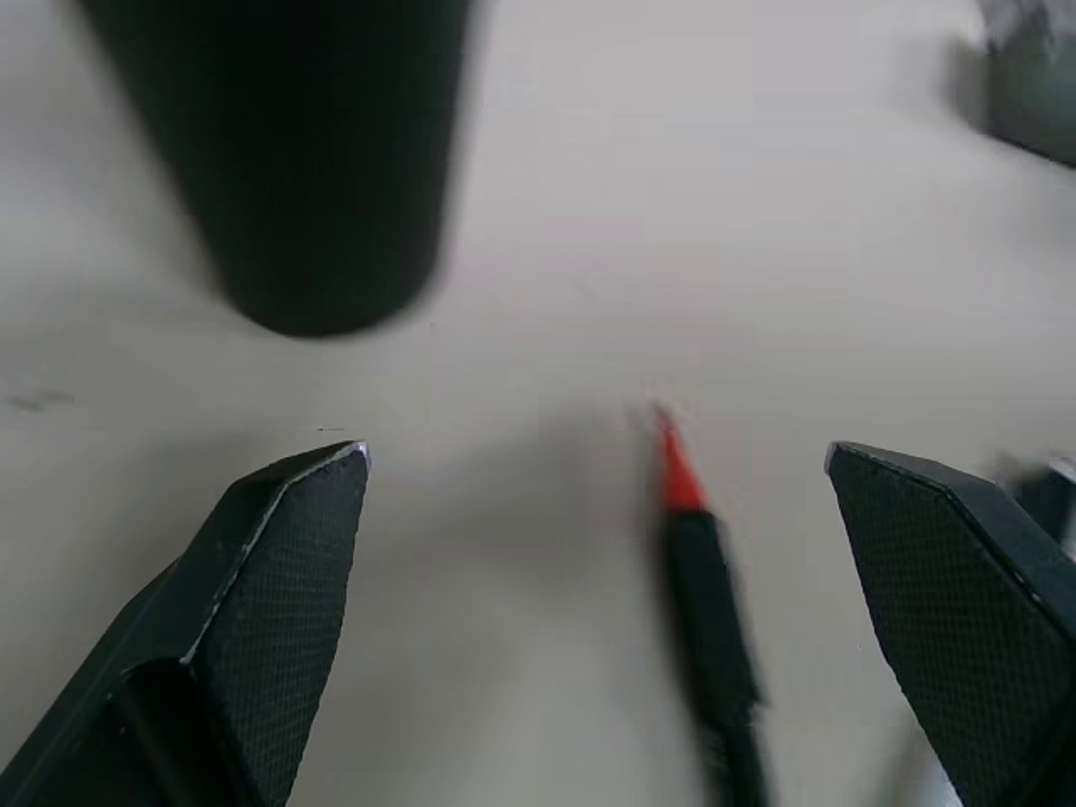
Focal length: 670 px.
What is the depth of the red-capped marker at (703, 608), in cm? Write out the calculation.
Actual size ≈ 1.4 cm
Endpoints: (670, 616), (737, 601)
Apparent size = sqrt((737 - 670)^2 + (616 - 601)^2) = 69 px
Distance from the camera = focal length * actual size / apparent size = 670 * 1.4 / 69 = 13.6 cm
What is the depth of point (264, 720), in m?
0.065
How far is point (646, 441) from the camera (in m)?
0.160
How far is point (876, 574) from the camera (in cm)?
8.8
